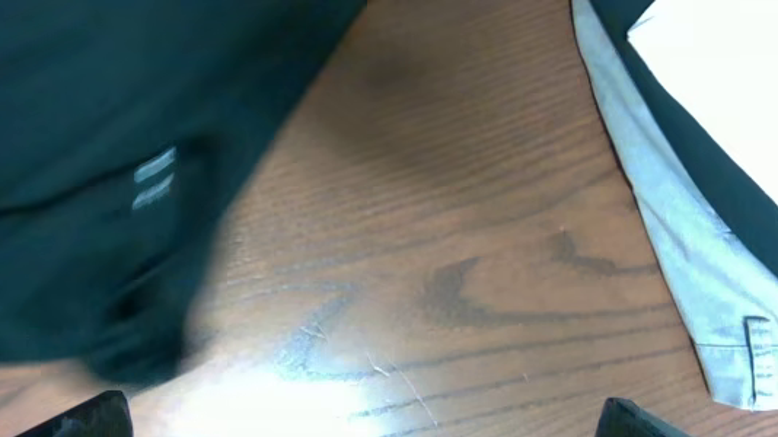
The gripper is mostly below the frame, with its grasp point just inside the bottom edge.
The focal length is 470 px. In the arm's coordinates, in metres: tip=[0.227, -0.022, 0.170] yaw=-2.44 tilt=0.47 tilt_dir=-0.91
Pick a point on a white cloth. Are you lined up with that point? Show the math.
White cloth: at (737, 53)
Where the gripper would land: (357, 331)
Error right in the picture ≈ 0.191 m
Error up in the picture ≈ 0.146 m
Picture right, in the arm's axes = (cos(yaw), sin(yaw)) = (cos(-2.44), sin(-2.44)) = (-0.764, -0.645)
Picture up, in the arm's axes = (-sin(yaw), cos(yaw)) = (0.645, -0.764)
Move = error right × picture right + error up × picture up = 0.191 × (-0.764, -0.645) + 0.146 × (0.645, -0.764) = (-0.052, -0.235) m
Target = tip + move = (0.227, -0.022) + (-0.052, -0.235) = (0.175, -0.257) m
Distance to move = √((-0.052)² + (-0.235)²) = 0.241 m
Lined up (within 0.02 m)? 0.241 ≥ 0.02, so no
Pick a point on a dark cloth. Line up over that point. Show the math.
Dark cloth: at (57, 88)
Where the gripper would land: (357, 331)
Error right in the picture ≈ -0.174 m
Error up in the picture ≈ 0.139 m
Picture right, in the arm's axes = (cos(yaw), sin(yaw)) = (cos(-2.44), sin(-2.44)) = (-0.764, -0.645)
Picture up, in the arm's axes = (-sin(yaw), cos(yaw)) = (0.645, -0.764)
Move = error right × picture right + error up × picture up = -0.174 × (-0.764, -0.645) + 0.139 × (0.645, -0.764) = (0.223, 0.006) m
Target = tip + move = (0.227, -0.022) + (0.223, 0.006) = (0.450, -0.016) m
Distance to move = √(0.223² + 0.006²) = 0.223 m
Lined up already (within 0.02 m)? 0.223 ≥ 0.02, so no
